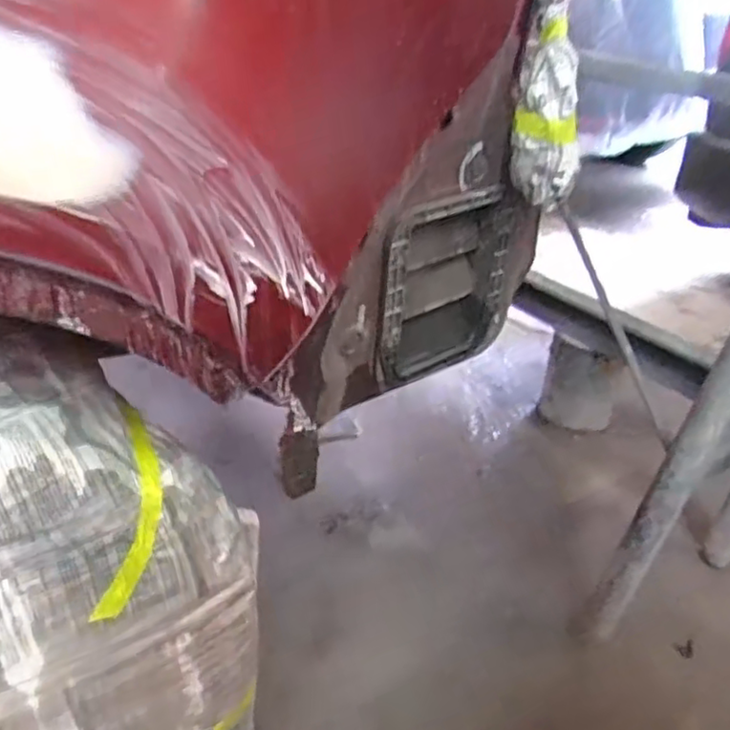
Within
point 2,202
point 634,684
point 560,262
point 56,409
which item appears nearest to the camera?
point 2,202

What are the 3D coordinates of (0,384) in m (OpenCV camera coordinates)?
(-0.229, 0.012, 0.411)

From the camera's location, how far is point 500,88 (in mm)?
547

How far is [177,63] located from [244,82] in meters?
0.041

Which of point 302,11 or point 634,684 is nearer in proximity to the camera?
point 302,11

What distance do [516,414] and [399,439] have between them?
0.292 meters

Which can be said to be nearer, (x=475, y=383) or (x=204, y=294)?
(x=204, y=294)

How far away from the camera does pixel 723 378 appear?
0.790m

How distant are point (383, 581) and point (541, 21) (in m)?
0.906

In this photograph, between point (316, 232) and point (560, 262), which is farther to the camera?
point (560, 262)

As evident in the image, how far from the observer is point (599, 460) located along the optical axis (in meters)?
1.273

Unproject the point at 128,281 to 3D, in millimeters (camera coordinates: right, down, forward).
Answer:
(-121, -43, 337)

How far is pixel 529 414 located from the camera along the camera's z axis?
1.484 m

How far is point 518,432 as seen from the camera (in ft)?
4.695

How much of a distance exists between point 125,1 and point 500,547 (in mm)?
1037

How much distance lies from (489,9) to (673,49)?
2.052m

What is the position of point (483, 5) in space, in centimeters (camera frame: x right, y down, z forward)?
(8.0, -24.3, 45.2)

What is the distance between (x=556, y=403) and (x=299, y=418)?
1078mm

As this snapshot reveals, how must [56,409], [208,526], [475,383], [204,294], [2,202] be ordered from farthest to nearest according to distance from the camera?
[475,383], [208,526], [56,409], [204,294], [2,202]

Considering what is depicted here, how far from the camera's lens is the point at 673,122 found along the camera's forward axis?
2.207 meters

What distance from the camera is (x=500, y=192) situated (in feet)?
2.011

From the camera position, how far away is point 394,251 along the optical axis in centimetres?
55.6

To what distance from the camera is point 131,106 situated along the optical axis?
318mm
